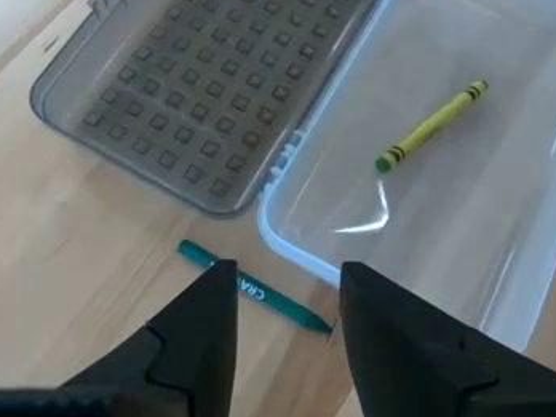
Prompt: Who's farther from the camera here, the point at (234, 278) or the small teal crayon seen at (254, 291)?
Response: the small teal crayon seen at (254, 291)

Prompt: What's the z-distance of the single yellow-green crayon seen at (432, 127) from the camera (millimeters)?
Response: roughly 291 millimeters

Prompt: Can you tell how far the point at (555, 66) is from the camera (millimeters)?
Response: roughly 318 millimeters

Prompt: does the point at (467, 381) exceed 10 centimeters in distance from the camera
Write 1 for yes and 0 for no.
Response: 0

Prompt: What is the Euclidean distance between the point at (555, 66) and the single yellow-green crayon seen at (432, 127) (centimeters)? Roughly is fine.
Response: roughly 10 centimeters

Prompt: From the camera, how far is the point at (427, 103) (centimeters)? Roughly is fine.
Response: roughly 30 centimeters

